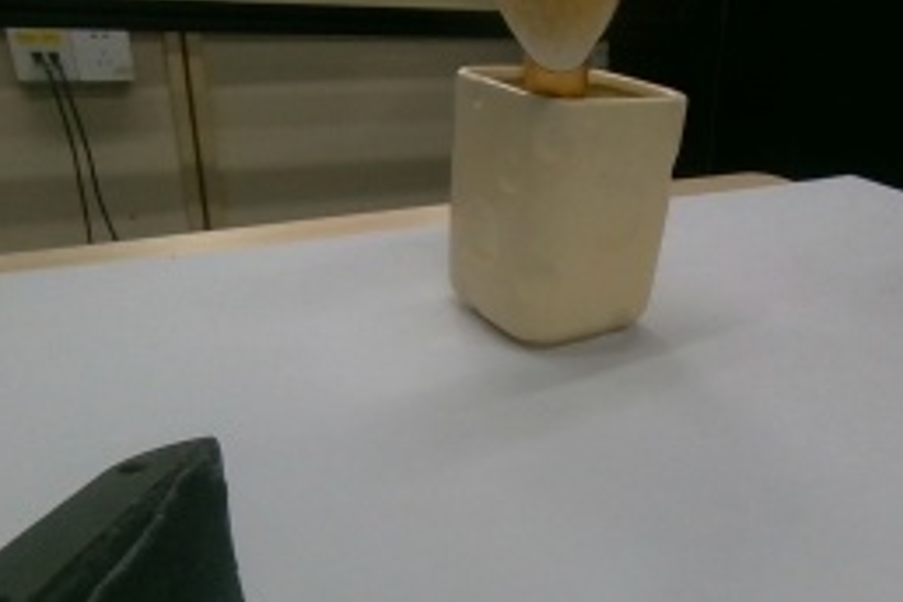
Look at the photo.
- Jaw opening for the cup seen at [565, 204]?
- approx. 9.7 centimeters
